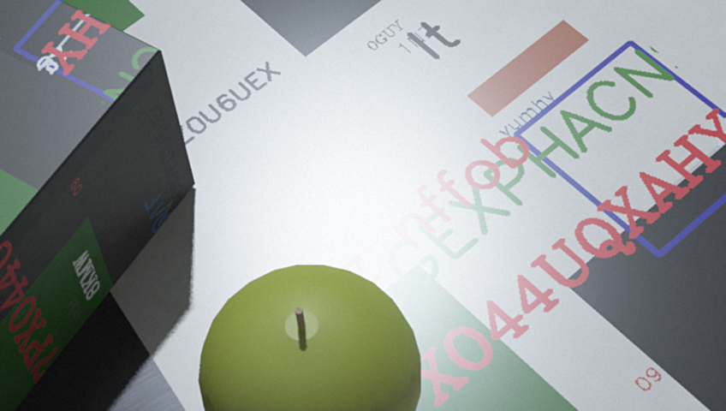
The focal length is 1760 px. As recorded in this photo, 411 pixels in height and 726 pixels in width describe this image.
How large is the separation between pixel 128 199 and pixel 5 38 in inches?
2.84

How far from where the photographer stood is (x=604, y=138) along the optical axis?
0.68m

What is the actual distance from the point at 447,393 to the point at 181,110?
6.40 inches

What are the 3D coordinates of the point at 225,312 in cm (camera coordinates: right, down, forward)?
(-4.5, 3.5, 58.0)

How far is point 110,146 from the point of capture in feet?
1.98

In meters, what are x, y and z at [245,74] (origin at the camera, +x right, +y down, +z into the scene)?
(-0.047, -0.053, 0.705)

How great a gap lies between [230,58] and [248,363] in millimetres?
184

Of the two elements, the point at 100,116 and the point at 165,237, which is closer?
the point at 100,116

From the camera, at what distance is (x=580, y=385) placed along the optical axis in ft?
2.04

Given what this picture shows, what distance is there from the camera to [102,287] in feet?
2.12

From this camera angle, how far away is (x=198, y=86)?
2.306 ft

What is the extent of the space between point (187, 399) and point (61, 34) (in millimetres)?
136

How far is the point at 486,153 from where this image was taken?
2.223ft

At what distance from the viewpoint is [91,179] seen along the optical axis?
60.2 centimetres

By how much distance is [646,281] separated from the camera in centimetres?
64.4

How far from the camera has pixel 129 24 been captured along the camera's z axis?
72.2cm

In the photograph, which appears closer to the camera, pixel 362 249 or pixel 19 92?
pixel 19 92

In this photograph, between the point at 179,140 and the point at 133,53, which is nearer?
the point at 133,53

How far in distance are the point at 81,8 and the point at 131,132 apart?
0.438 ft

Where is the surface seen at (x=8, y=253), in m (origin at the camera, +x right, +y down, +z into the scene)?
(-0.116, 0.016, 0.576)

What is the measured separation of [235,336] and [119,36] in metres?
0.12
